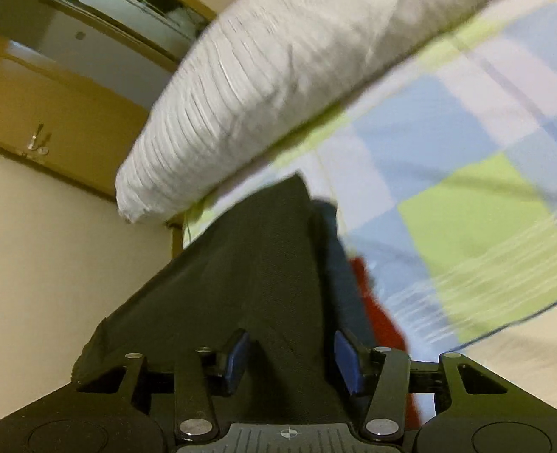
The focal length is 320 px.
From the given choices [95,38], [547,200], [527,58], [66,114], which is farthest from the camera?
[95,38]

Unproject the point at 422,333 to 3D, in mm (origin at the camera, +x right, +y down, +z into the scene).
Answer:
(127, 92, 248)

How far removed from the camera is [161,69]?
86.71 inches

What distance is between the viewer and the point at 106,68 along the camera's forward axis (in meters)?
2.08

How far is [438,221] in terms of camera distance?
0.28 metres

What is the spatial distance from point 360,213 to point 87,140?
4.788 ft

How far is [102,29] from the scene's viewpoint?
1.88 meters

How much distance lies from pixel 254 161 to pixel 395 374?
474 mm

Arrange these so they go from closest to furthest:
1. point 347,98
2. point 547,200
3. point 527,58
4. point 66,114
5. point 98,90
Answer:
point 547,200, point 527,58, point 347,98, point 66,114, point 98,90

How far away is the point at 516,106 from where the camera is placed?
0.827ft

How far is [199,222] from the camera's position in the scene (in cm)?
56.2

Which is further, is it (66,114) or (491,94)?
(66,114)

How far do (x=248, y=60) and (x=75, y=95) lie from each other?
145.9 cm

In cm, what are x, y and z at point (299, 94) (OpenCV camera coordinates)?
(2.9, -18.7, 42.3)

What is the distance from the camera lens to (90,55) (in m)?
1.97

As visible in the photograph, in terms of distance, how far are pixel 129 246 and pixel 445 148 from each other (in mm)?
1371

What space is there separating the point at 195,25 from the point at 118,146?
2.18 m

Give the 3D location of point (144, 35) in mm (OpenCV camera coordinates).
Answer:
(-1084, -1569, 2079)

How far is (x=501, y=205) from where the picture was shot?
0.24 m

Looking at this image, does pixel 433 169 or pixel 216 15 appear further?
pixel 216 15

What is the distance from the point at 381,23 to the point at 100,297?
126.6 centimetres

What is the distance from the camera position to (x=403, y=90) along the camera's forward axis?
363 mm

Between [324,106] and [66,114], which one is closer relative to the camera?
[324,106]
